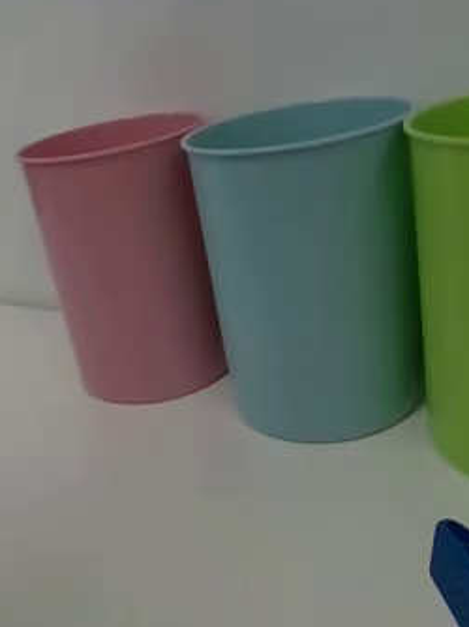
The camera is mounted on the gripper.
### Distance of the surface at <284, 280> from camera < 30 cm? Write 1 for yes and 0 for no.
0

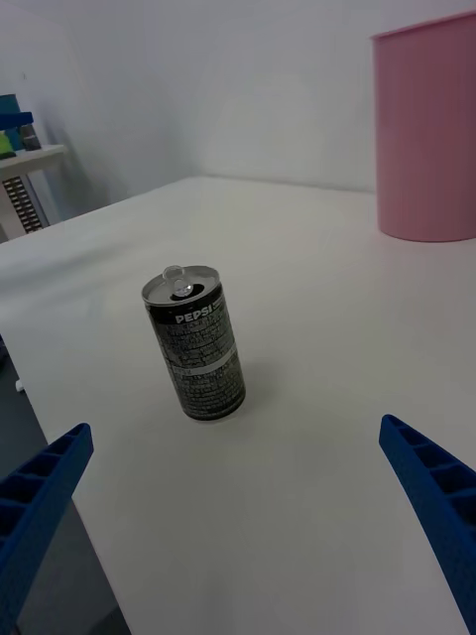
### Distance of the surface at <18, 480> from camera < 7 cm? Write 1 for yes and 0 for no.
0

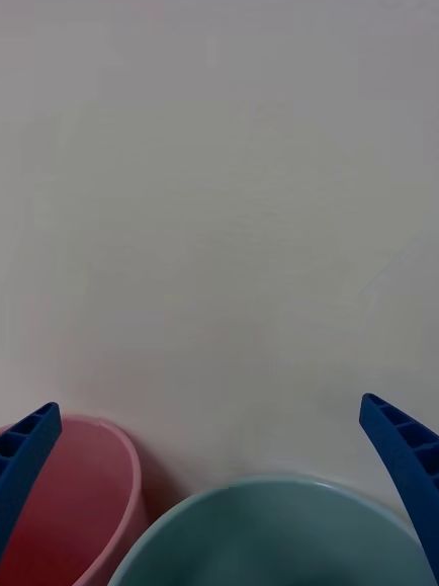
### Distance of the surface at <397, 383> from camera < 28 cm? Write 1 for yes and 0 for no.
1

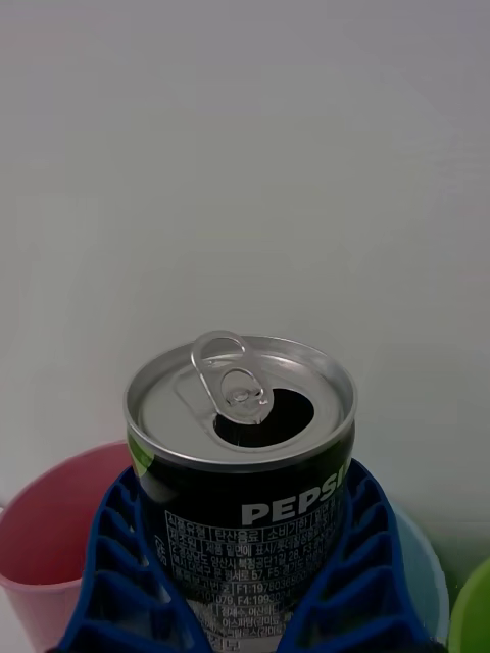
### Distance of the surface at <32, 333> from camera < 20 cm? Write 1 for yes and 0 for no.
0

